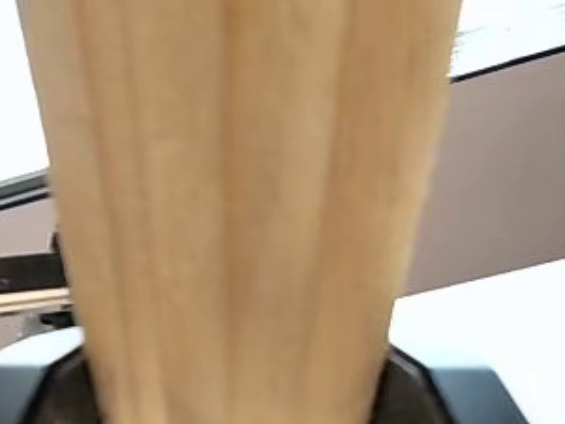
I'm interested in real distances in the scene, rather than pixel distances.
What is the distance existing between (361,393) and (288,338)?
0.016 metres

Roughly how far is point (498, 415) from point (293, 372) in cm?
2.6

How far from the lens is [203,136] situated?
0.065m

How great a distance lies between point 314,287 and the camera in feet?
0.239

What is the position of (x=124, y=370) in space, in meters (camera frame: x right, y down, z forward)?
(-0.022, 0.022, 0.077)

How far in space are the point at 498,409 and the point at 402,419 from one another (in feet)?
0.042

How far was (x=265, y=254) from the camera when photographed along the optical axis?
70mm

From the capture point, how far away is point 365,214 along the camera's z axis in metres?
0.071

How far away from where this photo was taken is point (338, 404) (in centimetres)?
8.1

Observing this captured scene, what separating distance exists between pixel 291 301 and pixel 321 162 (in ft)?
0.058

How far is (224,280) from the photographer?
0.070 meters

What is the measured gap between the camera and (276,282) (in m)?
0.072

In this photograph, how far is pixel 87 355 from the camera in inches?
3.16

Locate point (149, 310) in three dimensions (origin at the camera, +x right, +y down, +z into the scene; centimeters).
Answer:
(-1.7, 1.3, 7.2)

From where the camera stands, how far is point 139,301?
72 mm

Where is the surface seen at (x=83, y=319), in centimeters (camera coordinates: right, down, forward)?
(-2.9, 1.5, 7.8)
